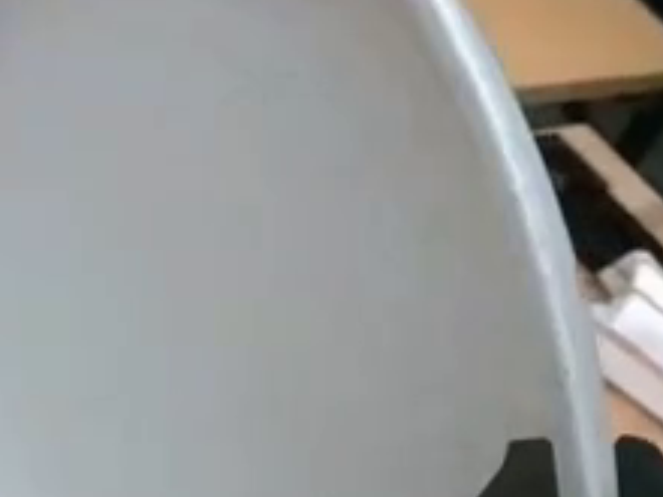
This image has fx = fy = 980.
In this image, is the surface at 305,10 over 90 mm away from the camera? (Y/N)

Y

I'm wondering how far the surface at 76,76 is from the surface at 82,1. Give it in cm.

1.2 cm

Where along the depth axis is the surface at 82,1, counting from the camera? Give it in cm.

15.6 cm

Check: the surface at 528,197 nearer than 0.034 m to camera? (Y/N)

N

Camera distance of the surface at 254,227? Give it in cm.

14.1 cm

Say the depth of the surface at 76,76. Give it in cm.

16.1 cm

